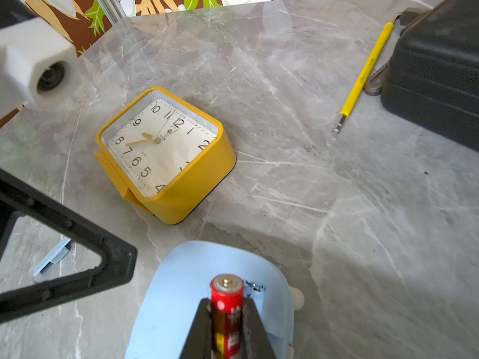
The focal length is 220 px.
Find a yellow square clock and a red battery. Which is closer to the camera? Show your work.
Yellow square clock: at (167, 156), depth: about 22.0 cm
Red battery: at (226, 286), depth: about 8.8 cm
Comparison: 8.8 < 22.0
Closer to the camera: red battery
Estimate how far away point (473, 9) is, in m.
0.147
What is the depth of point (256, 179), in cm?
20.9
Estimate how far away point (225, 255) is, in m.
0.141
